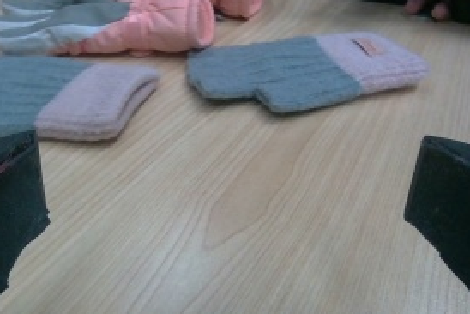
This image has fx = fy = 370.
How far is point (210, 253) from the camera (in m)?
0.155
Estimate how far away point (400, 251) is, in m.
0.152
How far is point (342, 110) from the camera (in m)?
0.239
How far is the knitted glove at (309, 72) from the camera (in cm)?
26.2
